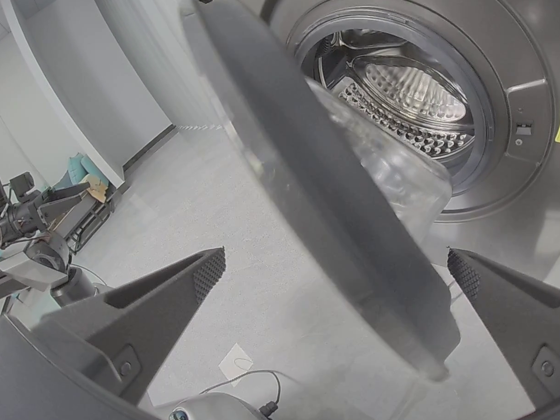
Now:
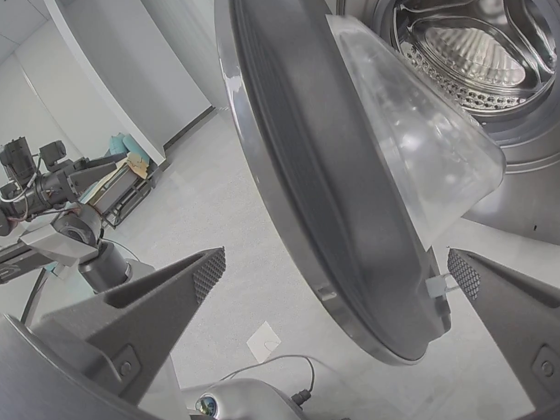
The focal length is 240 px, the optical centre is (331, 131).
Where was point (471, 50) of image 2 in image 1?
[410, 87]
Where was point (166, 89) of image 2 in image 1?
[125, 106]
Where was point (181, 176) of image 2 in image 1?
[141, 199]
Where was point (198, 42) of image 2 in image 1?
[156, 60]
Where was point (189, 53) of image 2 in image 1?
[148, 70]
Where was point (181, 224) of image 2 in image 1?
[140, 253]
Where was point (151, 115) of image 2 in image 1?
[111, 134]
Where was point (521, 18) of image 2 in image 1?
hidden
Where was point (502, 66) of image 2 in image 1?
[441, 103]
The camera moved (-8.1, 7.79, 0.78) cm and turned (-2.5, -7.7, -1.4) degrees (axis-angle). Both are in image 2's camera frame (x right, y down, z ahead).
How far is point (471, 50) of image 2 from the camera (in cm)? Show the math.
In image 1: (410, 87)
Lens distortion: too large to triangulate
Depth by eye ≈ 56.2 cm
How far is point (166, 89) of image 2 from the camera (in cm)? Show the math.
In image 1: (125, 106)
Lens distortion: too large to triangulate
Depth by eye ≈ 302.2 cm
